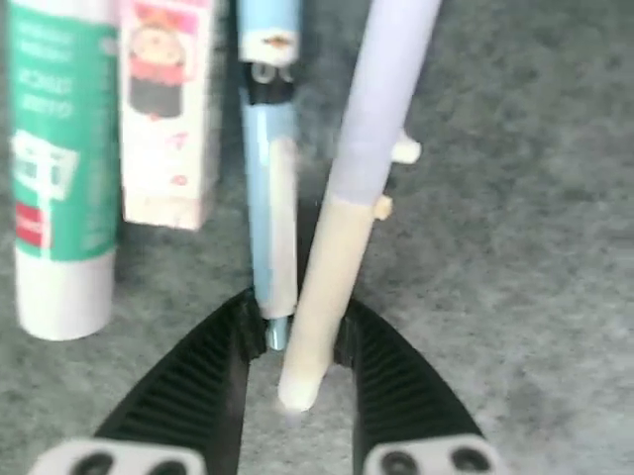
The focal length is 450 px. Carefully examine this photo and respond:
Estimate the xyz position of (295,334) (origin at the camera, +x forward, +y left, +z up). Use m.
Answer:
(0.121, 0.008, -0.026)

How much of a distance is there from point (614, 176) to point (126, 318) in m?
0.128

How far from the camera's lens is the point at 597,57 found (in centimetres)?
9.1

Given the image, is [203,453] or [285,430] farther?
[285,430]

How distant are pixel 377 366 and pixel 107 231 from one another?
69 mm

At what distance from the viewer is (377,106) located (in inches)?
3.65

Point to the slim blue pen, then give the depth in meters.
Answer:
(269, 198), 0.104 meters

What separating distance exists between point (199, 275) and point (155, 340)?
0.086ft

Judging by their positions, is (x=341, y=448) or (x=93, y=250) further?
(x=341, y=448)

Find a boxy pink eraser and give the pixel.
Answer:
(169, 99)

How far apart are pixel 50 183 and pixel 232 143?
3.8 centimetres

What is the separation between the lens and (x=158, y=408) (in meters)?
0.087

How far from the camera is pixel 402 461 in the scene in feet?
0.248

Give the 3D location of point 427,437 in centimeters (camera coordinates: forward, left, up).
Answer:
(8.2, -1.9, -3.7)

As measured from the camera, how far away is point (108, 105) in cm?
9.0

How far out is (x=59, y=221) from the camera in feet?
0.312

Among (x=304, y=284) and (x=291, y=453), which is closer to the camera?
(x=304, y=284)

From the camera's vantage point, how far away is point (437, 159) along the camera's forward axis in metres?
0.102

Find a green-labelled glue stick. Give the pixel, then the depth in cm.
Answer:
(59, 168), 9.0 cm

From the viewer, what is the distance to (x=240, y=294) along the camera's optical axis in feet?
0.391
